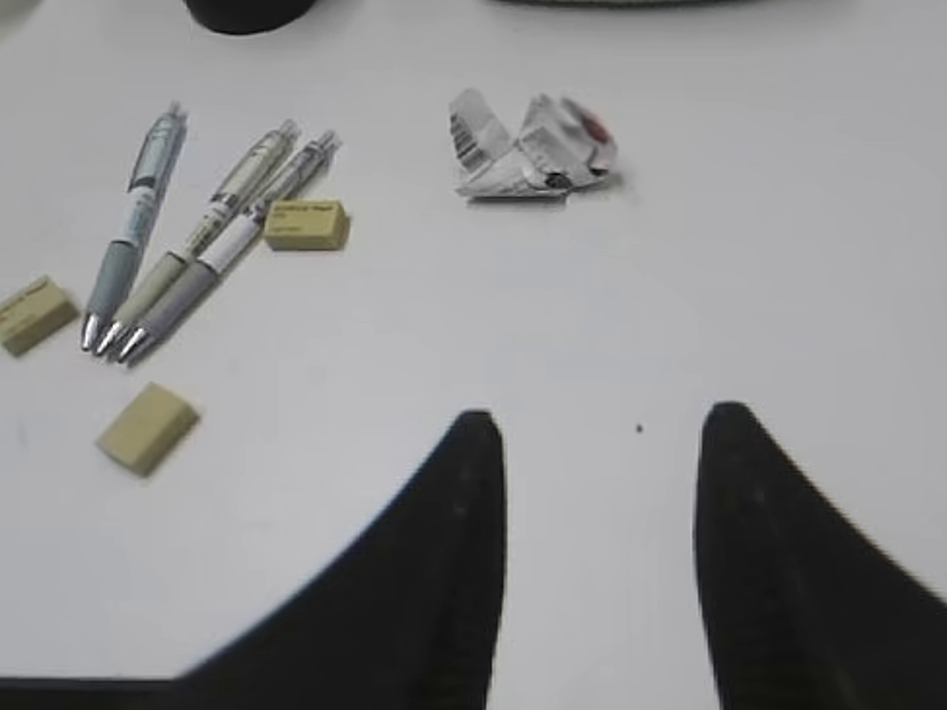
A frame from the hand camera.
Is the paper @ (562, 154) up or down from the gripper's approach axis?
down
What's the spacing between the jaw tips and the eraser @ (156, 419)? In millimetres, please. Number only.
303
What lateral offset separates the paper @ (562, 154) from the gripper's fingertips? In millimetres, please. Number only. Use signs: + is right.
-12
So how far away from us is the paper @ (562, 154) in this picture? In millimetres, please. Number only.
428
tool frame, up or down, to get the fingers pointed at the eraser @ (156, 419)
down
